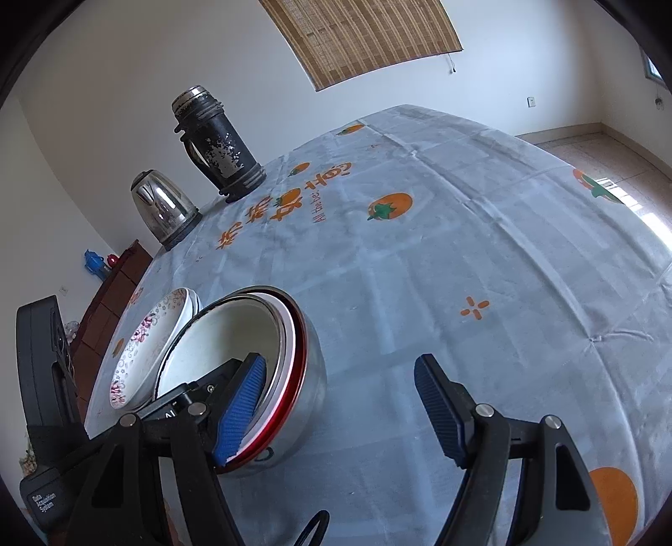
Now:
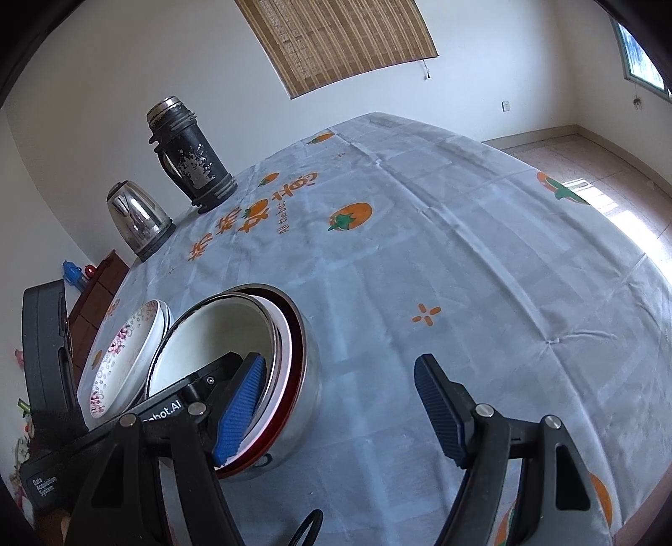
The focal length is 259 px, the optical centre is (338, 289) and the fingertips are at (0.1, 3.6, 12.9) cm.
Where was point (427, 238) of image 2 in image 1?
[472, 230]
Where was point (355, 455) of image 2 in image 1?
[403, 451]
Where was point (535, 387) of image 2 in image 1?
[580, 384]
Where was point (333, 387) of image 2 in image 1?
[379, 380]
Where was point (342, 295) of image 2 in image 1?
[387, 285]
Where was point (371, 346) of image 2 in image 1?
[420, 338]
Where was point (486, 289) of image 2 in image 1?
[532, 283]
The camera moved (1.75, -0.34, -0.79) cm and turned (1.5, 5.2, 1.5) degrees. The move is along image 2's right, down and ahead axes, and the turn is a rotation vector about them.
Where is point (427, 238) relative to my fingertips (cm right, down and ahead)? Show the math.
In image 1: (472, 230)
Lens distortion: too large to triangulate
Depth: about 22.4 cm
Right of the camera: about 8.1 cm
Down from the camera: about -4.7 cm
Offset = (right, down, depth) - fingertips = (8.1, -4.7, 22.4) - (0.1, 3.6, 12.9) = (8.0, -8.3, 9.5) cm
Between the fingers? no
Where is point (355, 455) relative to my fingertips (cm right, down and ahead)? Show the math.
In image 1: (403, 451)
Lens distortion: too large to triangulate
Depth: about 13.0 cm
Right of the camera: about 1.0 cm
Down from the camera: about 9.8 cm
Offset = (right, down, depth) - fingertips = (1.0, 9.8, 13.0) - (0.1, 3.6, 12.9) = (0.9, 6.2, 0.1) cm
Between the fingers? no
